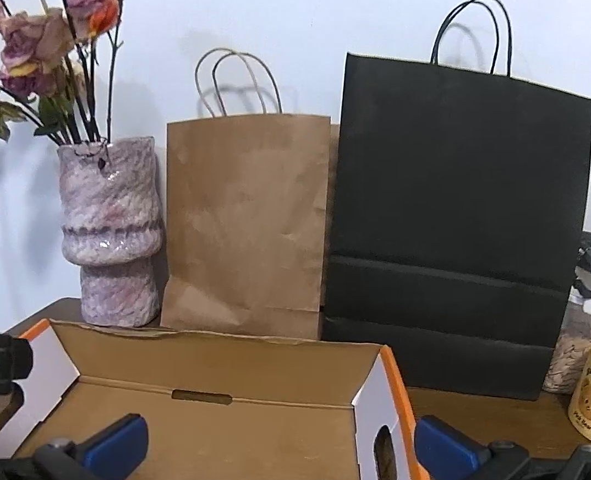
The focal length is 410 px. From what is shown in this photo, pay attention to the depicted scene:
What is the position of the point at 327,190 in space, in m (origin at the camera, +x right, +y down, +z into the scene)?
(0.035, -0.056, 0.451)

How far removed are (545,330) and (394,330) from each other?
0.536 feet

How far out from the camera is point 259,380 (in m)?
0.352

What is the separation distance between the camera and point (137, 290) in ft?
1.612

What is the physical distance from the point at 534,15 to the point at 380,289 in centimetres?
40.4

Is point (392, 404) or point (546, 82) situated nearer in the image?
point (392, 404)

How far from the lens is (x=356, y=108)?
0.371 m

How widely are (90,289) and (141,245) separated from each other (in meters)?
0.092

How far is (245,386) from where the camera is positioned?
0.355m

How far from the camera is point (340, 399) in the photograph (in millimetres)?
352

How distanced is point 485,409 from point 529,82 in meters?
0.330

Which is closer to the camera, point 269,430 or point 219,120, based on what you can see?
point 269,430

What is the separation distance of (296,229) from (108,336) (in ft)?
0.738

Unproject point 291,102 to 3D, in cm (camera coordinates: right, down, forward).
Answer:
(-0.4, -17.1, 48.4)

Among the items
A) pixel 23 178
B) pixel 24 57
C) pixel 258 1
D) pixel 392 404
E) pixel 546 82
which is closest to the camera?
pixel 392 404

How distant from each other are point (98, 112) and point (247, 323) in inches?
14.17

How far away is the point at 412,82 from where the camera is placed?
0.356 metres

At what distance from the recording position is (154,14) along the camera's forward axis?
0.489m

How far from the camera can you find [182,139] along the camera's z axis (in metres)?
0.483

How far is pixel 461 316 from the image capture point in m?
0.380

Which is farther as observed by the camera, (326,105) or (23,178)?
(23,178)

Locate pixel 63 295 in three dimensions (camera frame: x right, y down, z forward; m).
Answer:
(-0.403, 0.081, 0.627)

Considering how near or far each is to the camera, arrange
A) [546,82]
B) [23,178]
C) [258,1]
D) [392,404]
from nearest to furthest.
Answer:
[392,404]
[546,82]
[258,1]
[23,178]
